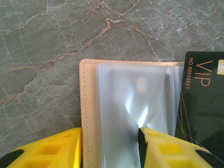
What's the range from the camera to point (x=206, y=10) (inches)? The depth is 5.5 in.
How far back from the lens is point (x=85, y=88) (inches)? I'd estimate 3.7 in.
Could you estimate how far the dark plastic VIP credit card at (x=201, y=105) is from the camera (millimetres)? The camera is 100 mm from the dark plastic VIP credit card at (x=201, y=105).
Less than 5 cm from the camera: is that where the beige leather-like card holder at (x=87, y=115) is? no
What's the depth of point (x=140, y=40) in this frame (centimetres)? It's about 11.5 cm away.
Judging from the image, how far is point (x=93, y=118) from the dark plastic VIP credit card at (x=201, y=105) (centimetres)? About 7.9 cm, straight-line.
